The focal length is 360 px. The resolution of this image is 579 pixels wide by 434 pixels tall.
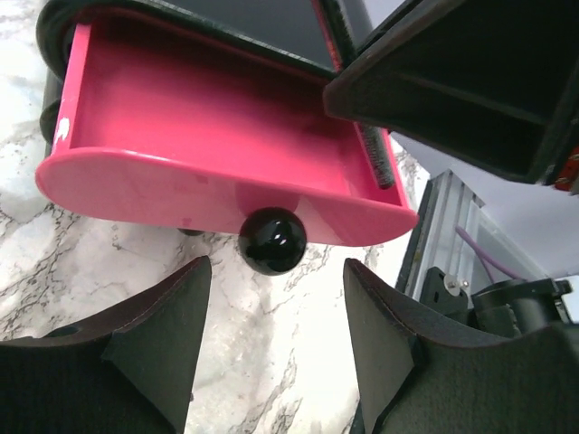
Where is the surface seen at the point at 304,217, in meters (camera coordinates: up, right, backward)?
(0.002, 0.006, -0.173)

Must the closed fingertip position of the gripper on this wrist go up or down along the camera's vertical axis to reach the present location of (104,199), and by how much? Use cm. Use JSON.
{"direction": "up", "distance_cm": 2.7}

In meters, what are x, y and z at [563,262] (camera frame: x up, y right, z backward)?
(-0.071, 0.466, -0.603)

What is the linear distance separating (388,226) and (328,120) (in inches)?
3.53

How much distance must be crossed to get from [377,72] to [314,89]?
0.131 meters

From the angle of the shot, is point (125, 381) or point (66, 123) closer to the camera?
point (125, 381)

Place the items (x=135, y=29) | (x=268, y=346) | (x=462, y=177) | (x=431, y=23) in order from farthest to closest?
(x=462, y=177) → (x=268, y=346) → (x=135, y=29) → (x=431, y=23)

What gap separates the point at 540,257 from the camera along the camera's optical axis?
616 mm

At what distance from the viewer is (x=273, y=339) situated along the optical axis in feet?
1.007

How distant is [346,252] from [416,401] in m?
0.337

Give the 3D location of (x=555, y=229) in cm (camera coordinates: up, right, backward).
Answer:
(-1.3, 42.9, -57.1)

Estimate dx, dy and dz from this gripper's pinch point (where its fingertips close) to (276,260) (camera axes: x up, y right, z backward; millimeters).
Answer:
(2, 0, -2)

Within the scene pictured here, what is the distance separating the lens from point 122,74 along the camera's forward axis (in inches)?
6.68

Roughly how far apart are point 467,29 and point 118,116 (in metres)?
0.143

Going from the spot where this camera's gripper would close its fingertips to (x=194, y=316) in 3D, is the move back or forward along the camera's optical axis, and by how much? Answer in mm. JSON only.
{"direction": "back", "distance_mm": 25}

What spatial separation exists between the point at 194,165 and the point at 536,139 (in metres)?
0.110

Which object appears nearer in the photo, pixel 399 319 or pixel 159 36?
pixel 399 319

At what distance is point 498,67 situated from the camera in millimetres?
99

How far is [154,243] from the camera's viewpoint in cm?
28.6

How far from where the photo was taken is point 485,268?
0.534 metres

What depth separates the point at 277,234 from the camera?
0.491 ft

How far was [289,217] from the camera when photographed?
0.509ft

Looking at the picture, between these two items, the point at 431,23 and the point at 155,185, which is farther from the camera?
the point at 155,185

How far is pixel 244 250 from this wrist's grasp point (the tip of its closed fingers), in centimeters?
1.6

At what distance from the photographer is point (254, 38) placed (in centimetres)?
16.0

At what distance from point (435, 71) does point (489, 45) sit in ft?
0.054

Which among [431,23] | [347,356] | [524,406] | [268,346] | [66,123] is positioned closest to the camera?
[524,406]
